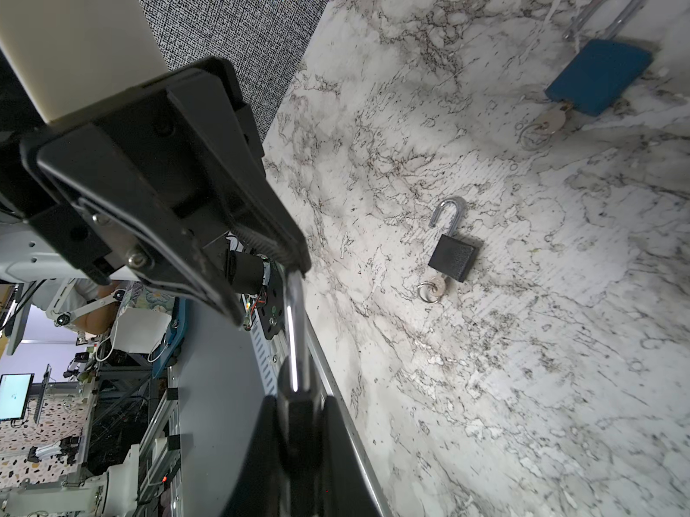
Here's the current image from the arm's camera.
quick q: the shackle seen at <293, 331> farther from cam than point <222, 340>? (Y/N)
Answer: N
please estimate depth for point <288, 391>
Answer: 72 mm
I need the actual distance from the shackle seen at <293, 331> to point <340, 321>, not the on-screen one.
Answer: 271 mm
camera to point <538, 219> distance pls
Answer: 222 mm
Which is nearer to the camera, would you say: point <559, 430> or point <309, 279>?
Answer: Point <559, 430>
